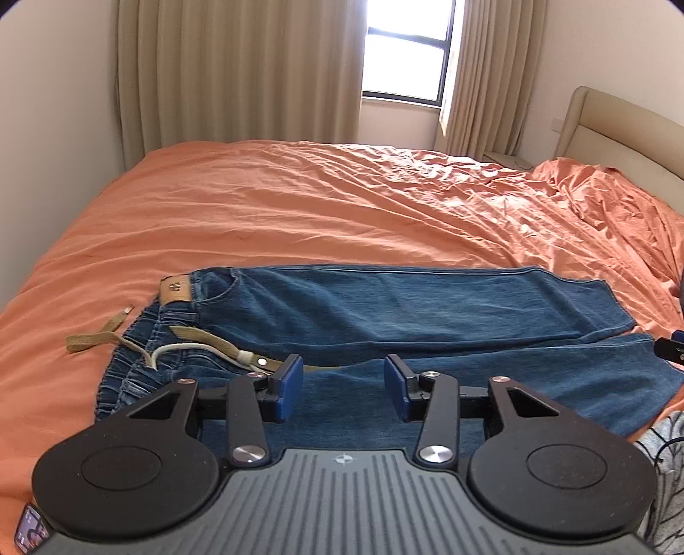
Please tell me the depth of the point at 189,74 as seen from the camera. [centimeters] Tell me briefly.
The estimated depth of the point at 189,74 from the camera is 132.7 centimeters.
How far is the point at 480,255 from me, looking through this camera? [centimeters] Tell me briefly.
The point at 480,255 appears at a camera distance of 64.1 centimeters.
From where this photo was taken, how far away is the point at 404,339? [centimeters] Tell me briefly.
The point at 404,339 sits 42.7 centimeters from the camera.
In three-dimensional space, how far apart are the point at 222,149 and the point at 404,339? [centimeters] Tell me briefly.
The point at 222,149 and the point at 404,339 sit about 99.8 centimeters from each other.
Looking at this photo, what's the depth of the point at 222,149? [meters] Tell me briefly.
The camera sees the point at 222,149 at a depth of 1.046 meters.
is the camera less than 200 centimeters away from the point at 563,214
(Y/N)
Y.
